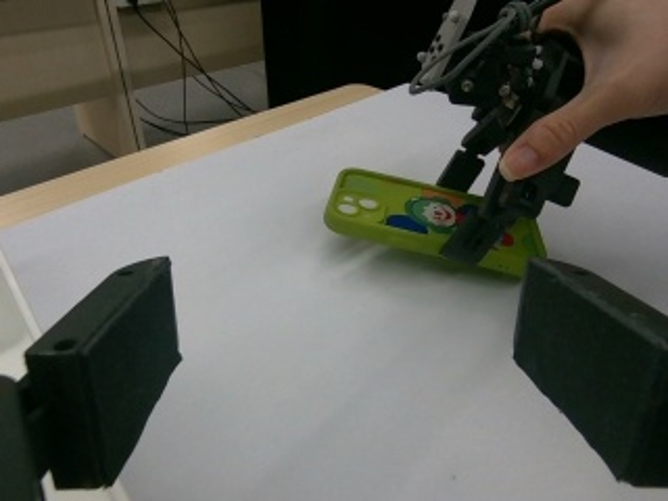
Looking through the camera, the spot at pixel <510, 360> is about 27.1 cm away.
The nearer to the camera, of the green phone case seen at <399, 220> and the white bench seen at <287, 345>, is the white bench.
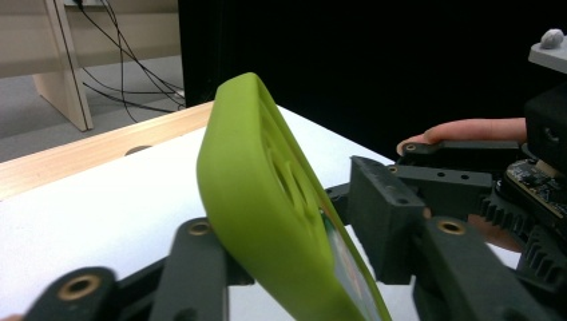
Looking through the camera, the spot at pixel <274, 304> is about 23.3 cm away.
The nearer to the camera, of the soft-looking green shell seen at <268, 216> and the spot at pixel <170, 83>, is the soft-looking green shell seen at <268, 216>.
